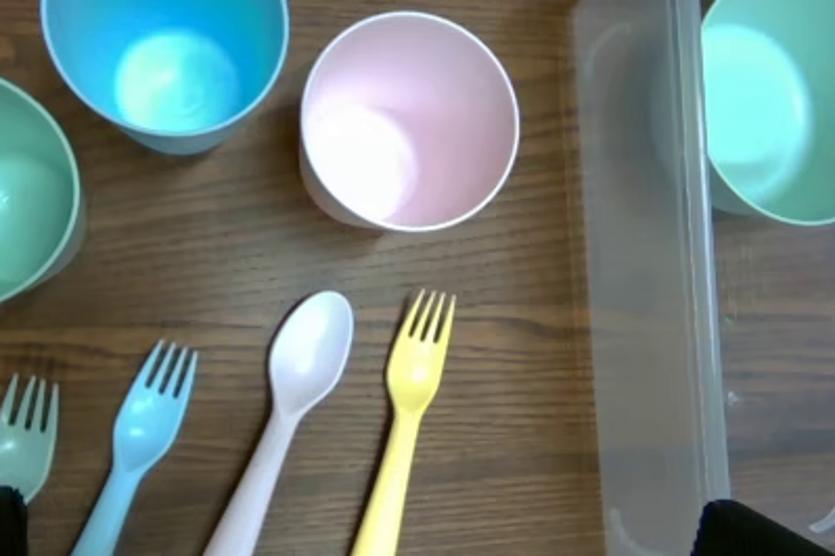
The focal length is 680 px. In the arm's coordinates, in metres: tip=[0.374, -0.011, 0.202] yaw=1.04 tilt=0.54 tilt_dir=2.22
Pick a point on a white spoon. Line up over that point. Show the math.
White spoon: at (312, 343)
Where the gripper would land: (257, 374)
Gap right in the picture ≈ 0.024 m
Gap up in the picture ≈ 0.014 m
Picture right, in the arm's axes = (cos(yaw), sin(yaw)) = (cos(1.04), sin(1.04)) = (0.506, 0.862)
Picture up, in the arm's axes = (-sin(yaw), cos(yaw)) = (-0.862, 0.506)
Move = gap right · picture right + gap up · picture up = 0.024 · (0.506, 0.862) + 0.014 · (-0.862, 0.506) = (0.000, 0.028) m
Goal = tip + move = (0.374, -0.011) + (0.000, 0.028) = (0.374, 0.017) m
Distance to move = √(0.000² + 0.028²) = 0.028 m
Lined up before moving (within 0.02 m)? 0.028 ≥ 0.02, so no
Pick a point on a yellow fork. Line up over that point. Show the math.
Yellow fork: at (425, 333)
Where the gripper would land: (257, 374)
Gap right in the picture ≈ 0.079 m
Gap up in the picture ≈ 0.018 m
Picture right, in the arm's axes = (cos(yaw), sin(yaw)) = (cos(1.04), sin(1.04)) = (0.506, 0.862)
Picture up, in the arm's axes = (-sin(yaw), cos(yaw)) = (-0.862, 0.506)
Move = gap right · picture right + gap up · picture up = 0.079 · (0.506, 0.862) + 0.018 · (-0.862, 0.506) = (0.024, 0.077) m
Goal = tip + move = (0.374, -0.011) + (0.024, 0.077) = (0.398, 0.066) m
Distance to move = √(0.024² + 0.077²) = 0.081 m
Lined up before moving (within 0.02 m)? 0.081 ≥ 0.02, so no
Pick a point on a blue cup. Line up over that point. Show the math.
Blue cup: at (164, 1)
Where the gripper would land: (257, 374)
Gap right in the picture ≈ -0.040 m
Gap up in the picture ≈ 0.151 m
Picture right, in the arm's axes = (cos(yaw), sin(yaw)) = (cos(1.04), sin(1.04)) = (0.506, 0.862)
Picture up, in the arm's axes = (-sin(yaw), cos(yaw)) = (-0.862, 0.506)
Move = gap right · picture right + gap up · picture up = -0.040 · (0.506, 0.862) + 0.151 · (-0.862, 0.506) = (-0.150, 0.042) m
Goal = tip + move = (0.374, -0.011) + (-0.150, 0.042) = (0.224, 0.031) m
Distance to move = √((-0.150)² + 0.042²) = 0.156 m
Lined up before moving (within 0.02 m)? 0.156 ≥ 0.02, so no
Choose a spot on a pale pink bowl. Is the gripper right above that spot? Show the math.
Pale pink bowl: at (411, 113)
Where the gripper would land: (257, 374)
Gap right in the picture ≈ 0.064 m
Gap up in the picture ≈ 0.115 m
Picture right, in the arm's axes = (cos(yaw), sin(yaw)) = (cos(1.04), sin(1.04)) = (0.506, 0.862)
Picture up, in the arm's axes = (-sin(yaw), cos(yaw)) = (-0.862, 0.506)
Move = gap right · picture right + gap up · picture up = 0.064 · (0.506, 0.862) + 0.115 · (-0.862, 0.506) = (-0.067, 0.113) m
Goal = tip + move = (0.374, -0.011) + (-0.067, 0.113) = (0.307, 0.102) m
Distance to move = √((-0.067)² + 0.113²) = 0.131 m
Lined up (within 0.02 m)? 0.131 ≥ 0.02, so no
